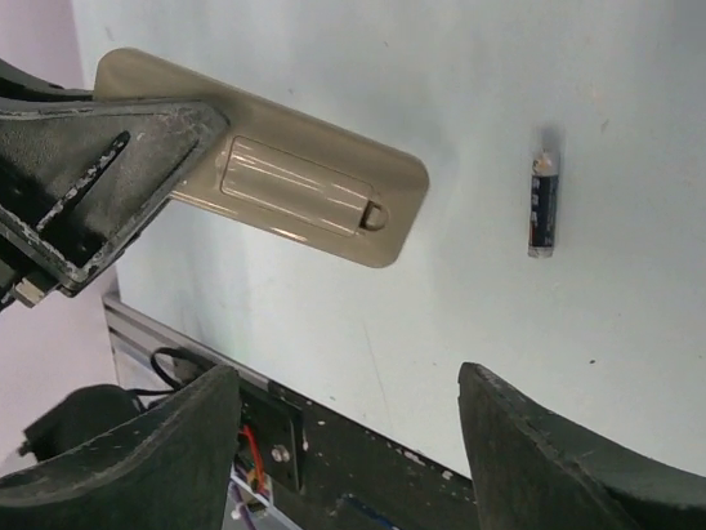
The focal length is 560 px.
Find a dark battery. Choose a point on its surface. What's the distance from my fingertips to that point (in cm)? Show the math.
Where the fingertips would meet: at (349, 375), depth ≈ 14.9 cm
Dark battery: at (545, 161), depth ≈ 22.2 cm
Ahead = object depth − fingertip depth = 22.2 − 14.9 = 7.3 cm
Right of the fingertips ≈ 7.9 cm
Down from the fingertips ≈ -7.7 cm
Distance = √(ahead² + right² + down²) = √(7.3² + 7.9² + (-7.7)²) = 13.2 cm
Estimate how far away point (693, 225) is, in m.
0.188
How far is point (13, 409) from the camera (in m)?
0.658
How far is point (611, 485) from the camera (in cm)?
6.8
